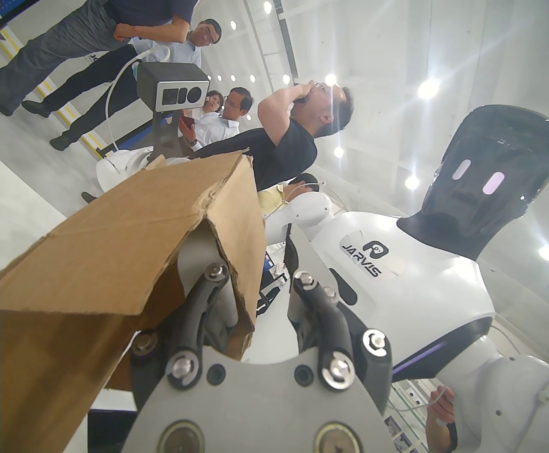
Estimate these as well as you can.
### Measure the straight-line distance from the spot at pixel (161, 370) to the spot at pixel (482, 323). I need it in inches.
~15.4 inches

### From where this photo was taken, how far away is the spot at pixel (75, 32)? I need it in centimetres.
~100.5 centimetres

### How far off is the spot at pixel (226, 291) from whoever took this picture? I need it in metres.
~0.089 metres

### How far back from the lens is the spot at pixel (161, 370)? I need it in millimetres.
~63 millimetres

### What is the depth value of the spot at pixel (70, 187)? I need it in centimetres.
~160.3 centimetres

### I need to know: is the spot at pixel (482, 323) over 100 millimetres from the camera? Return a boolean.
true

